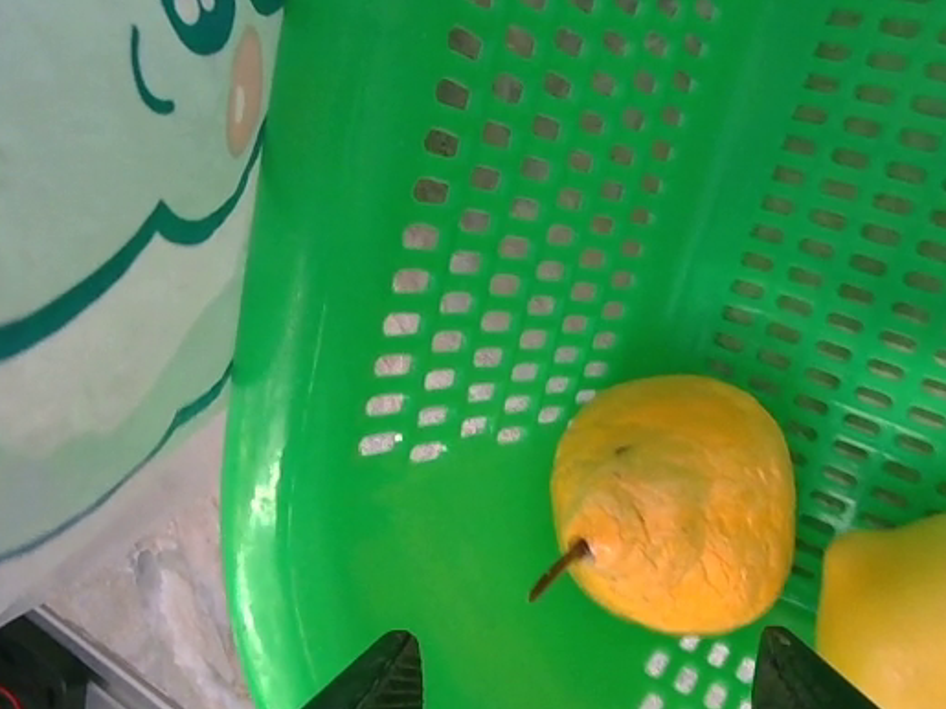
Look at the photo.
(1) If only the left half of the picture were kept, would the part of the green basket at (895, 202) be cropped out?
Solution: yes
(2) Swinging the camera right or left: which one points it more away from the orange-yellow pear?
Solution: left
